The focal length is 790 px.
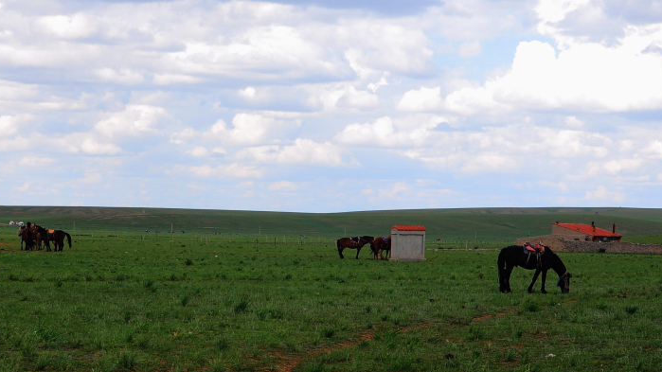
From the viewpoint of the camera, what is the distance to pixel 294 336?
16.9 meters

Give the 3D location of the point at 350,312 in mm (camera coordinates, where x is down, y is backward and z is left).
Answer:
(3292, -20847, -487)

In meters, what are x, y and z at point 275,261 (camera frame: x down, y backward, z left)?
(4.37, -45.68, 3.26)

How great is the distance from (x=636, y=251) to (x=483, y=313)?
2341 inches

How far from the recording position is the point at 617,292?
27.6 meters

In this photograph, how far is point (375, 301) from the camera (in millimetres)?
23570

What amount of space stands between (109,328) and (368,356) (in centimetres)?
596

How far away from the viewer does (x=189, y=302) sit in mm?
22529

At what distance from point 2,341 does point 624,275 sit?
30561 mm

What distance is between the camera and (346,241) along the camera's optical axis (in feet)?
187

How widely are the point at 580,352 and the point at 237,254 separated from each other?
4080 cm

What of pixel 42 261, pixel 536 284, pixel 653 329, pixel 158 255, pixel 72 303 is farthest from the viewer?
pixel 158 255

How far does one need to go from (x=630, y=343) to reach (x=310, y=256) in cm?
3861

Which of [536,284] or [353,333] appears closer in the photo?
[353,333]

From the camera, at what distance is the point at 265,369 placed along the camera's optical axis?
45.7ft

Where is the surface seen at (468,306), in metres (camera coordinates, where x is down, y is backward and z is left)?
(3.35, -22.73, -3.80)

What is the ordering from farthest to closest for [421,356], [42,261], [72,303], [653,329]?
[42,261], [72,303], [653,329], [421,356]

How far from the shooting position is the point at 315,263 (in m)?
45.0

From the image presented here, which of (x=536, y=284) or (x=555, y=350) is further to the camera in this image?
(x=536, y=284)

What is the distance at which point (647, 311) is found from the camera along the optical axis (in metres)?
21.7

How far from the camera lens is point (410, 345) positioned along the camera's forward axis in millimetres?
15797

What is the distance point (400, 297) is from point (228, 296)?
5.26 meters

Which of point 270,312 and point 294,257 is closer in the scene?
point 270,312
